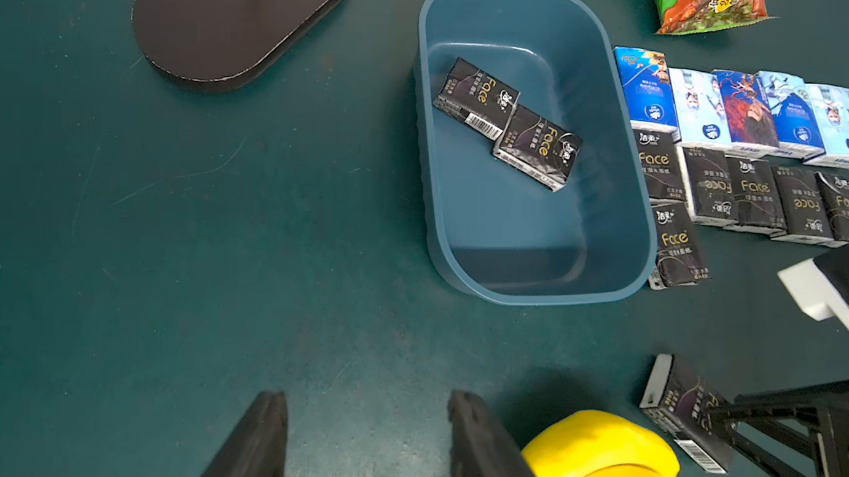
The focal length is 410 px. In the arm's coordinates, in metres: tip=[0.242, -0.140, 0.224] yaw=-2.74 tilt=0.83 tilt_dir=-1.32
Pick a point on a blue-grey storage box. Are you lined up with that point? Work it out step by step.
Blue-grey storage box: pixel (525, 245)
Where the gripper would land if it went straight down: (323, 369)
Error right in the image ~ 0.160 m
Error up in the image ~ 0.086 m
Image right, in the arm's axes = (cos(yaw), sin(yaw)) = (cos(-2.74), sin(-2.74)) = (-0.920, -0.391)
Image up, in the arm's axes = (-sin(yaw), cos(yaw)) = (0.391, -0.920)
Move = error right * image right + error up * image up = 0.160 * (-0.920, -0.391) + 0.086 * (0.391, -0.920) = (-0.114, -0.142) m
Goal = tip + move = (0.242, -0.140) + (-0.114, -0.142) = (0.128, -0.282) m
Distance to move = sqrt((-0.114)**2 + (-0.142)**2) = 0.182 m
Lined up (within 0.02 m)? 0.182 >= 0.02, so no
